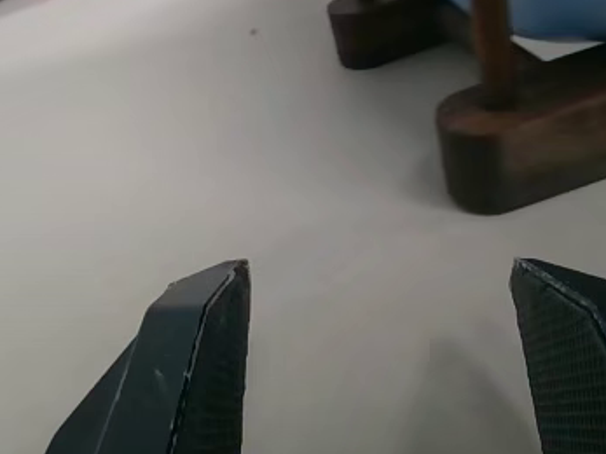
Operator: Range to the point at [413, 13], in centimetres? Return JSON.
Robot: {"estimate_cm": 21.4}
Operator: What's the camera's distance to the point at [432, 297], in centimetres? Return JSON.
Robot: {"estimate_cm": 12.9}
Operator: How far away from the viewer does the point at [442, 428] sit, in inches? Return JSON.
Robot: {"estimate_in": 4.1}
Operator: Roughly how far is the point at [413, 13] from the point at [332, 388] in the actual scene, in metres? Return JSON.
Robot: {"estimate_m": 0.139}
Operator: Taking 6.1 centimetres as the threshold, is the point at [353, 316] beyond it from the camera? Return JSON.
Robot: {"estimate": true}
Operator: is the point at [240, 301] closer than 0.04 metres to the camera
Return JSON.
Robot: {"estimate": false}
